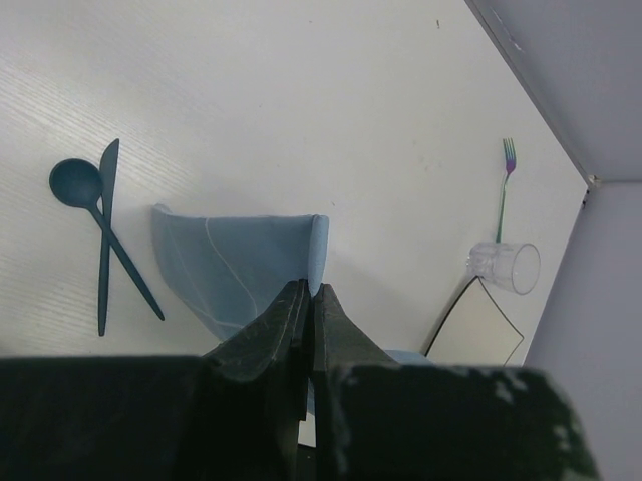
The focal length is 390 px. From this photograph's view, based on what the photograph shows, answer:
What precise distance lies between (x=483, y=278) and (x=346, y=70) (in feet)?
1.346

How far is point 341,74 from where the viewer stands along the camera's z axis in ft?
1.633

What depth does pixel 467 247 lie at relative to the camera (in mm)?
675

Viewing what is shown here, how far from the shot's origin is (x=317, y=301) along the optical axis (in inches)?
4.68

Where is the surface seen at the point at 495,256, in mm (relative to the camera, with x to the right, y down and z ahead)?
(278, 19, 640)

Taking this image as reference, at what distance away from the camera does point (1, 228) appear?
329 mm

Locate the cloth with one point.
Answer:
(236, 266)

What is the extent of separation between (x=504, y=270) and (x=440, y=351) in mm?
171

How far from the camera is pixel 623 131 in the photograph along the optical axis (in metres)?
0.765

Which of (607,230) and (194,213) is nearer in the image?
(194,213)

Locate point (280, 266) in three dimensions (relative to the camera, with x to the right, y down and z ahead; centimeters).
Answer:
(-1.9, 0.9, 16.2)

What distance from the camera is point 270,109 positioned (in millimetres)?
451

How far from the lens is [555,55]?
26.57 inches

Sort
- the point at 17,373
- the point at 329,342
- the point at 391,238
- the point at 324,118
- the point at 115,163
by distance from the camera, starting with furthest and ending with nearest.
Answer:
1. the point at 391,238
2. the point at 324,118
3. the point at 115,163
4. the point at 329,342
5. the point at 17,373

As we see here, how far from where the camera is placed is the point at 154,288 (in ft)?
1.321

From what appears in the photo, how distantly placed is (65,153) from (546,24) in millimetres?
711

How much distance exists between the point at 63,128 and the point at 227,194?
0.160 meters

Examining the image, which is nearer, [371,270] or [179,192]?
[179,192]
